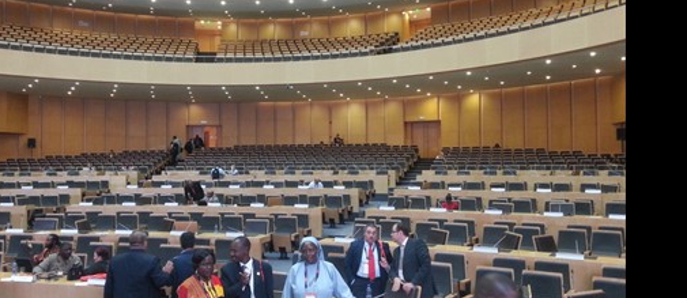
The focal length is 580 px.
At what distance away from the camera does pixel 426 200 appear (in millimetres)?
12160

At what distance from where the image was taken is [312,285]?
439 centimetres

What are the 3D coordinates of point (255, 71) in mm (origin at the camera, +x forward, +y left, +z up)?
(23560, 3624, 3163)

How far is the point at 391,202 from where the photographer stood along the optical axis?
12923 mm

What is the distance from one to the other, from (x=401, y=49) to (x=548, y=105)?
7107mm

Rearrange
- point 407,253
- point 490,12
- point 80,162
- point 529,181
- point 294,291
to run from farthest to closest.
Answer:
point 490,12, point 80,162, point 529,181, point 407,253, point 294,291

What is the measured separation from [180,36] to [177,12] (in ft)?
6.21

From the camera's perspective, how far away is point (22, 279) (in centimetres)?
635

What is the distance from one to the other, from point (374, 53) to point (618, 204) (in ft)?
45.1

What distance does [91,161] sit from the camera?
21573 mm

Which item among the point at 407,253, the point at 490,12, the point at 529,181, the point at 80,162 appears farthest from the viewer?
the point at 490,12

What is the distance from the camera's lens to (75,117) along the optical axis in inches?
1055

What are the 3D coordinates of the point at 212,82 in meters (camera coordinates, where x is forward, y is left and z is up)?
(23.52, 5.36, 2.73)

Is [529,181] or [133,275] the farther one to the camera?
[529,181]

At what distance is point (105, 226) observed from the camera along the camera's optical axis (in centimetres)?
1019

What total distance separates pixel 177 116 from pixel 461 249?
23781mm

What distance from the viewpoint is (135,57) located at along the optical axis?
74.5ft

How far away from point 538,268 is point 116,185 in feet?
44.9

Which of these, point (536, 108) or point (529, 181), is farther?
point (536, 108)

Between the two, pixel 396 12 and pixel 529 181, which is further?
pixel 396 12

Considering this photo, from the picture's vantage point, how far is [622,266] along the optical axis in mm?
6422

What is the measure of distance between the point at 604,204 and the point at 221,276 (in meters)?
8.97

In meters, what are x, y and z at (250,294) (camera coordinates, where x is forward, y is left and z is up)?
(4.55, 0.73, -1.15)
